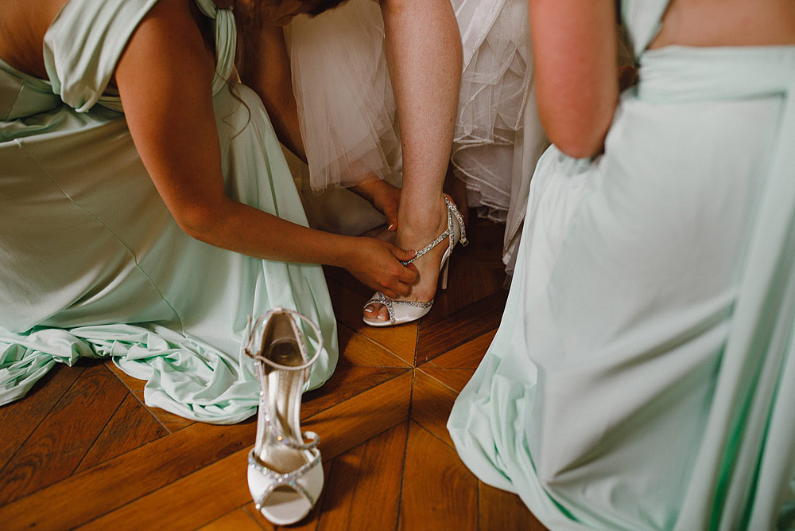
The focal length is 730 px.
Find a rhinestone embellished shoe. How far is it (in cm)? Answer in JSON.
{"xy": [281, 421], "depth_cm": 75.3}
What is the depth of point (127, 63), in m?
0.756
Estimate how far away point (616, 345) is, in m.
0.666
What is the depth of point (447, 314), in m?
1.058
